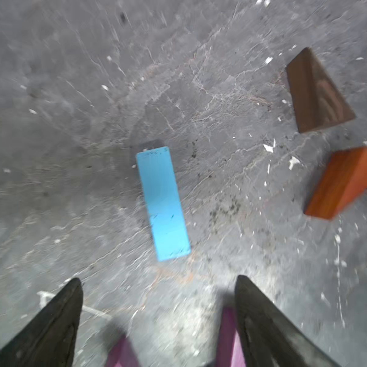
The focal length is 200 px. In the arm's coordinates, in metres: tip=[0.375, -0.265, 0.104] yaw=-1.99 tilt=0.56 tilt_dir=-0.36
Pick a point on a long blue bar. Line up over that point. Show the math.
Long blue bar: pixel (162, 203)
Where the gripper would land: (161, 249)
Offset right in the picture: about 0.001 m
Offset up in the picture: about 0.034 m
Picture right, in the arm's axes = (cos(yaw), sin(yaw)) = (cos(-1.99), sin(-1.99)) = (-0.407, -0.913)
Picture up, in the arm's axes = (-sin(yaw), cos(yaw)) = (0.913, -0.407)
Move = offset right * picture right + offset up * picture up = 0.001 * (-0.407, -0.913) + 0.034 * (0.913, -0.407) = (0.031, -0.015) m
Target = tip + move = (0.375, -0.265) + (0.031, -0.015) = (0.406, -0.280) m
Length of the move = sqrt(0.031^2 + (-0.015)^2) = 0.034 m
Lined up before moving (within 0.02 m)? 0.034 >= 0.02, so no
